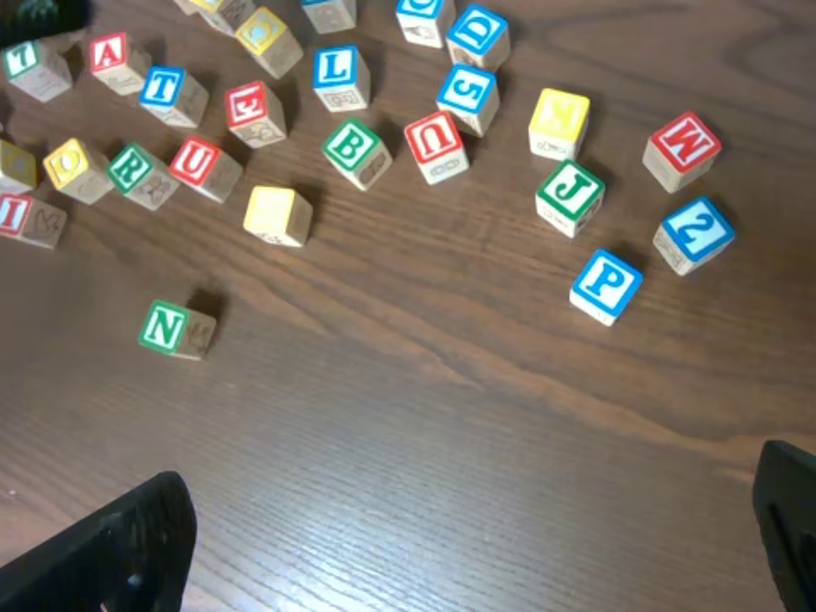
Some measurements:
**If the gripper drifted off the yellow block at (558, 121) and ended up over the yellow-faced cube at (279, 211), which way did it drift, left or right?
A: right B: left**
B

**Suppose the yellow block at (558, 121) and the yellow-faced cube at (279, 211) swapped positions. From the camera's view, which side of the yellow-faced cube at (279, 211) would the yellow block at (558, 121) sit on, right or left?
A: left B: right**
A

